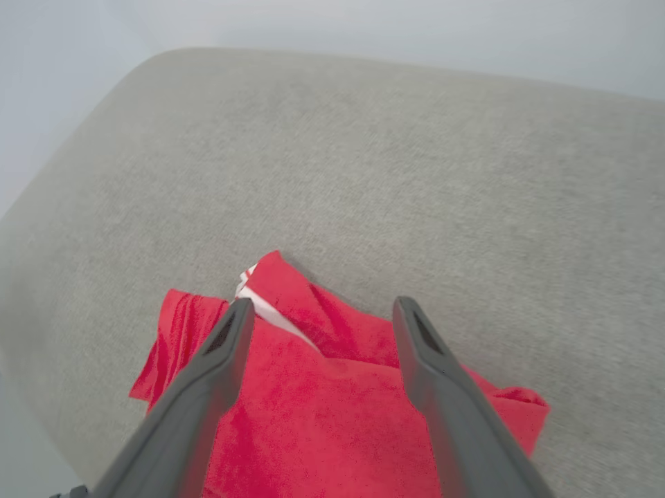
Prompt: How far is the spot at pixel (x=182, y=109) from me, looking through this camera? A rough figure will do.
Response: The range from the camera to the spot at pixel (x=182, y=109) is 42 centimetres.

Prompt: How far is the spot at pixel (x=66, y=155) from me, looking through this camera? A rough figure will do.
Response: The range from the camera to the spot at pixel (x=66, y=155) is 47 centimetres.

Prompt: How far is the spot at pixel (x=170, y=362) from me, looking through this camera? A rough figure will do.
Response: The range from the camera to the spot at pixel (x=170, y=362) is 20 centimetres.

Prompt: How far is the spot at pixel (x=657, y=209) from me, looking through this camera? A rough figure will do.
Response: The range from the camera to the spot at pixel (x=657, y=209) is 23 centimetres.

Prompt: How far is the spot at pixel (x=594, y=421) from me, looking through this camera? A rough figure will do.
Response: The range from the camera to the spot at pixel (x=594, y=421) is 18 centimetres.

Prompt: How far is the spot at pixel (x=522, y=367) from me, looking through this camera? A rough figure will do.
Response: The range from the camera to the spot at pixel (x=522, y=367) is 20 centimetres.

